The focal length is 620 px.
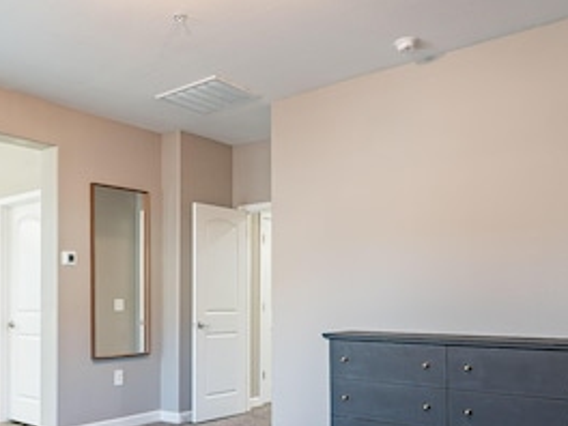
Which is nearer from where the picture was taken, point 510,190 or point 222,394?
point 510,190

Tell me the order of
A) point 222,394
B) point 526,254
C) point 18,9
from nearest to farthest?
point 18,9 → point 526,254 → point 222,394

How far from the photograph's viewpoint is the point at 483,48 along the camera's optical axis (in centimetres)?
429

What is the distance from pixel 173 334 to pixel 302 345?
1408mm

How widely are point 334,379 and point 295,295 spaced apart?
87cm

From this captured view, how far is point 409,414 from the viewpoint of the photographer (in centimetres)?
381

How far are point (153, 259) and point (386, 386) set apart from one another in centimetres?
257

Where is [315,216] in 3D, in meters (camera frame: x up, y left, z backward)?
(-0.05, -0.20, -4.79)

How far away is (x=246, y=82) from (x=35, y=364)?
3.03 m

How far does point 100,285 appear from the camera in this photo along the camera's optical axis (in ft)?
16.7

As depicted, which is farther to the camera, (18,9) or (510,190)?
(510,190)

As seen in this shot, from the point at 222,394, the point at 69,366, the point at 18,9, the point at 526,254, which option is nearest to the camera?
the point at 18,9

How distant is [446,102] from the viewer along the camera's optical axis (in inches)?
172

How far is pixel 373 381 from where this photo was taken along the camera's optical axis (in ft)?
12.9

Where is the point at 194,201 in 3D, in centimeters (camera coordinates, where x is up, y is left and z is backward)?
(10, 86, -580)

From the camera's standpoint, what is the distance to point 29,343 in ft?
17.2

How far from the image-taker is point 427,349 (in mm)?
3791

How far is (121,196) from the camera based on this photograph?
540 cm

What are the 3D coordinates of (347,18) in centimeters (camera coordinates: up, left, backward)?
(106, -31, -377)

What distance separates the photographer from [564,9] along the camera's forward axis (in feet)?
12.8

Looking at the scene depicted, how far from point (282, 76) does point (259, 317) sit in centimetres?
294

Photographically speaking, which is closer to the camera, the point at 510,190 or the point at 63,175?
the point at 510,190

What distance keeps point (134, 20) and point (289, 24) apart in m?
0.89
